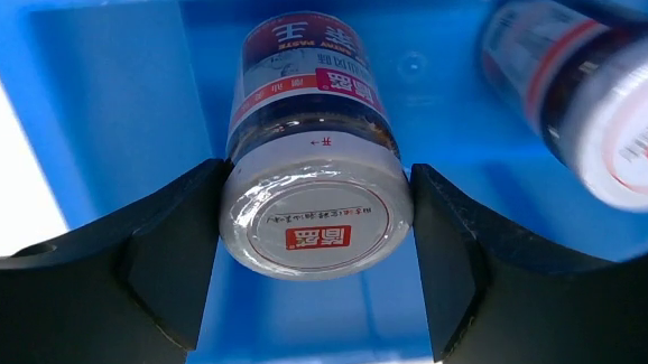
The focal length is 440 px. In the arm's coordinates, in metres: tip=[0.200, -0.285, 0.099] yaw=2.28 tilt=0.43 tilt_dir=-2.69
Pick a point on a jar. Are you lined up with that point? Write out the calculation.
Jar: at (317, 199)
Spot straight below the gripper: (317, 172)
Offset right in the picture ≈ -0.002 m
Offset up in the picture ≈ 0.013 m, ignoring height (the point only appears below the landing spot because of the viewpoint)
Picture right, in the arm's axes = (cos(yaw), sin(yaw)) = (cos(2.28), sin(2.28)) = (-0.651, 0.759)
Picture up, in the arm's axes = (-sin(yaw), cos(yaw)) = (-0.759, -0.651)
Move = offset right × picture right + offset up × picture up = -0.002 × (-0.651, 0.759) + 0.013 × (-0.759, -0.651) = (-0.009, -0.010) m
Target = tip + move = (0.200, -0.285) + (-0.009, -0.010) = (0.191, -0.295) m
Distance to move = √((-0.009)² + (-0.010)²) = 0.013 m
Lined up (within 0.02 m)? 0.013 < 0.02, so yes
